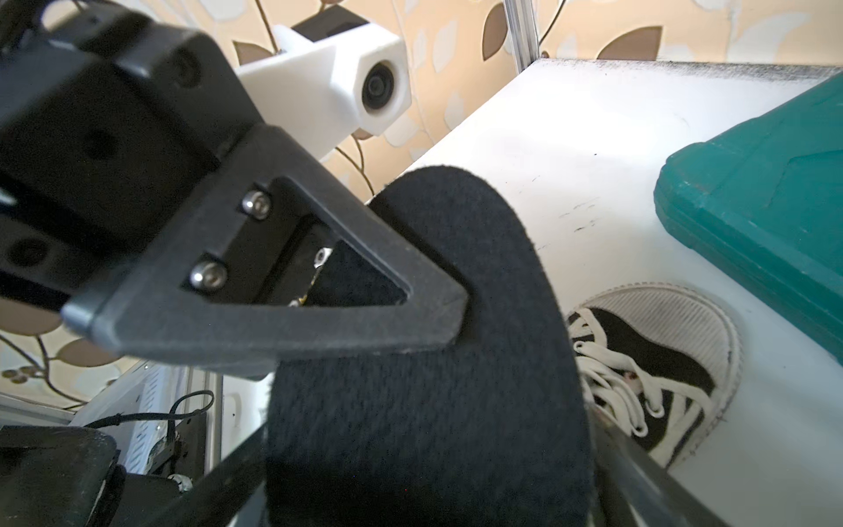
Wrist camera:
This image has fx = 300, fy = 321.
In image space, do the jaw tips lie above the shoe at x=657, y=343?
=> No.
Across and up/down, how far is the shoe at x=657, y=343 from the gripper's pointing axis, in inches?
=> Go 5.5 in right and 1.4 in down.
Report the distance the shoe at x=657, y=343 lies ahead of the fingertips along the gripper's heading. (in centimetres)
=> About 7.9 cm, forward only.
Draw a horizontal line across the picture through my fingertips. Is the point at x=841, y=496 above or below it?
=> The point at x=841, y=496 appears below the fingertips in the picture.
